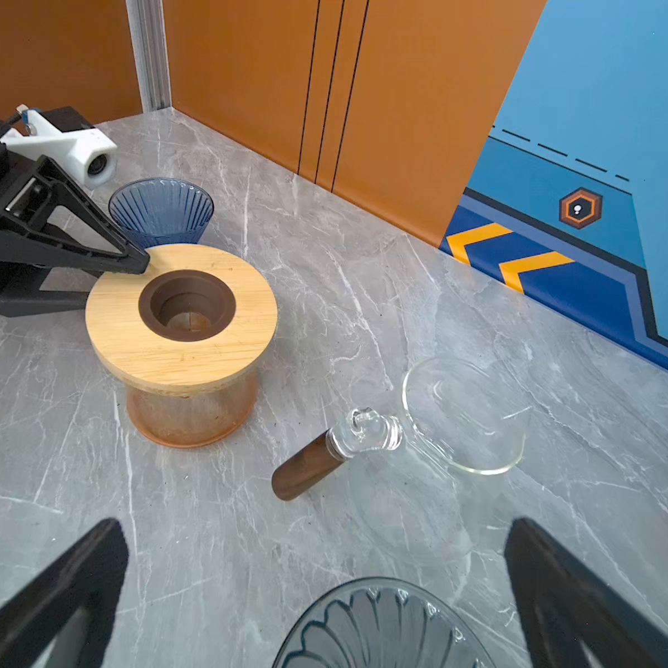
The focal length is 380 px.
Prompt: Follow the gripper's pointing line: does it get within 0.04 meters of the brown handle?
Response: No

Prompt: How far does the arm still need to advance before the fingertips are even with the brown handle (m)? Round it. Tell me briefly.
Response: The approach depth from the fingertips to the brown handle is about 0.11 meters.

